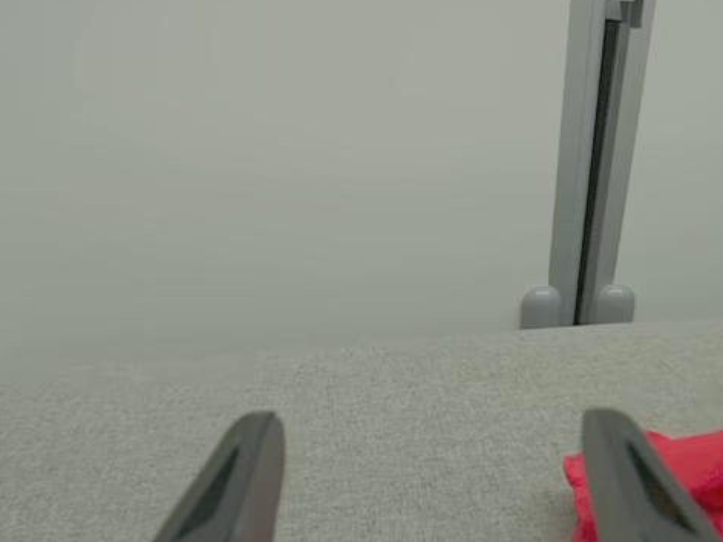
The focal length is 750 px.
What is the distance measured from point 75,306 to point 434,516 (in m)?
0.54

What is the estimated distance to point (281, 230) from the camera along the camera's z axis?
0.69 metres

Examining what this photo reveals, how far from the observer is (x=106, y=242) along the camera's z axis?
68.6cm

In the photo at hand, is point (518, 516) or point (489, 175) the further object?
point (489, 175)

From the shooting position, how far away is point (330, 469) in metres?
0.28

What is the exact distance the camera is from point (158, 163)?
661 millimetres

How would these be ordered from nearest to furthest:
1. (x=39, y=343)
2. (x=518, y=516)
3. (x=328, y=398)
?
(x=518, y=516) < (x=328, y=398) < (x=39, y=343)

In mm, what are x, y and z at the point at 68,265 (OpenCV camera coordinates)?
(-253, -2, 692)

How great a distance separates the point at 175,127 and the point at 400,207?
195 millimetres

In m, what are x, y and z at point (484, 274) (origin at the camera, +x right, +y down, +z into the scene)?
(0.118, 0.004, 0.710)

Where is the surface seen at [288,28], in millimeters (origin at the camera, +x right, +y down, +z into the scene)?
(-53, -186, 623)

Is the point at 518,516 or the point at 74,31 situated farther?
the point at 74,31

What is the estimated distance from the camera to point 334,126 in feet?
2.14

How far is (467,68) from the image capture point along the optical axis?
0.64 meters

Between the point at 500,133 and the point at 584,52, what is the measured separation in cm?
9.5

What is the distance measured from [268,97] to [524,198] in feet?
0.77

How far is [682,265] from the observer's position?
2.337 feet

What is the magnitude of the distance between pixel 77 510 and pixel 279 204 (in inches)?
16.96

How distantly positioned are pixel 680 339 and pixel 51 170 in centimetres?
51.8

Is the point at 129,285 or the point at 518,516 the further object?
the point at 129,285

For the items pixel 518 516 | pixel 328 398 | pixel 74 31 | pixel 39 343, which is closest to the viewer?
pixel 518 516

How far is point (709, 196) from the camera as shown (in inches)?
26.92

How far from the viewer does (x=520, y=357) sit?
1.188 feet
